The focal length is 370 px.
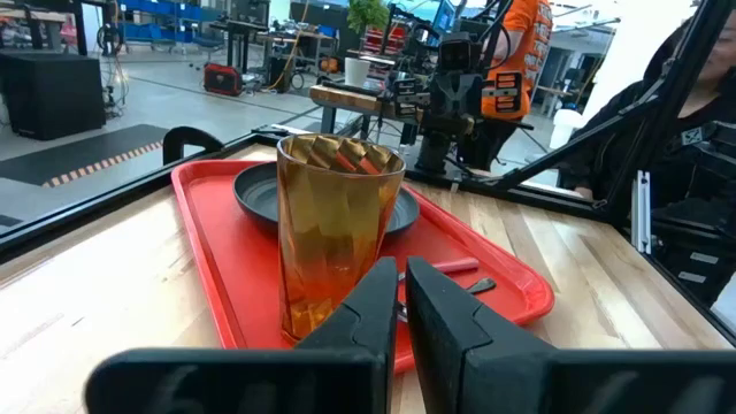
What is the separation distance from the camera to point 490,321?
6.8 cm

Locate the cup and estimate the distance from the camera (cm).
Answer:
[339, 235], 24.8 cm

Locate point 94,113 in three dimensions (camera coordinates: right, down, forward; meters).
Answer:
(-2.336, -0.820, 3.123)

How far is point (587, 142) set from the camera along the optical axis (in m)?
0.683

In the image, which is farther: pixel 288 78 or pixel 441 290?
pixel 288 78

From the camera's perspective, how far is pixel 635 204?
0.650 m

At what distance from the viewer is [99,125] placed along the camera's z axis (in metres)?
3.204

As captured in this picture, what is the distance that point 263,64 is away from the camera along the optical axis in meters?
5.643

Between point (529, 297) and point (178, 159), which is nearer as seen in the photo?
point (529, 297)

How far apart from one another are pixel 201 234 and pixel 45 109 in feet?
10.798

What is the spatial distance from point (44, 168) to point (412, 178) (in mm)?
2775

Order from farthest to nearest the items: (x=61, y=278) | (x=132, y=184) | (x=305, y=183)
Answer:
1. (x=132, y=184)
2. (x=61, y=278)
3. (x=305, y=183)

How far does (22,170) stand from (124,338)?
9.413 ft

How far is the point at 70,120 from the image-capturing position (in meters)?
2.931

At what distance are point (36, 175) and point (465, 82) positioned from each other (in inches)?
112.21

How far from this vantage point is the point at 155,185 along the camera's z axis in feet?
1.671

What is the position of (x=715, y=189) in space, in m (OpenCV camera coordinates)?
(0.664, -0.040, 0.707)

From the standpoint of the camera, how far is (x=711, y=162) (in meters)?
0.687
